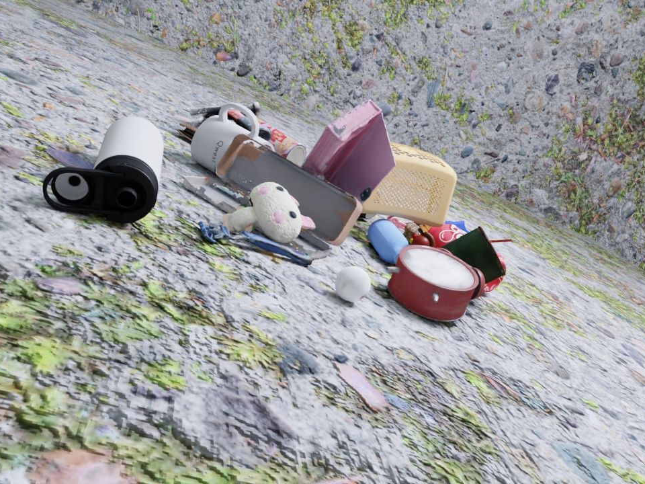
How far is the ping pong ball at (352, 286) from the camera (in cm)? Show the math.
Opposite edges: (352, 266), (352, 302)
True size across the view ≈ 4.2 cm
Apparent size = 302 - 266 = 36 px
Focal length ≈ 620 px
Distance from the camera = focal length · true size / apparent size = 620 · 4.2 / 36 = 72.3 cm
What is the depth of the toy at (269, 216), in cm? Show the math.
Opposite edges: (252, 189), (296, 237)
True size across the view ≈ 8.1 cm
Apparent size = √((296 - 252)² + (237 - 189)²) = 65 px
Distance from the camera = focal length · true size / apparent size = 620 · 8.1 / 65 = 77.3 cm
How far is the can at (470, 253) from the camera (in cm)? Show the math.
Opposite edges: (434, 227), (495, 287)
True size across the view ≈ 14.7 cm
Apparent size = √((495 - 434)² + (287 - 227)²) = 86 px
Distance from the camera = focal length · true size / apparent size = 620 · 14.7 / 86 = 106.0 cm
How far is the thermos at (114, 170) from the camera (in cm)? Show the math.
Opposite edges: (45, 176), (160, 176)
True size across the view ≈ 12.6 cm
Apparent size = 160 - 45 = 115 px
Distance from the camera = focal length · true size / apparent size = 620 · 12.6 / 115 = 67.9 cm
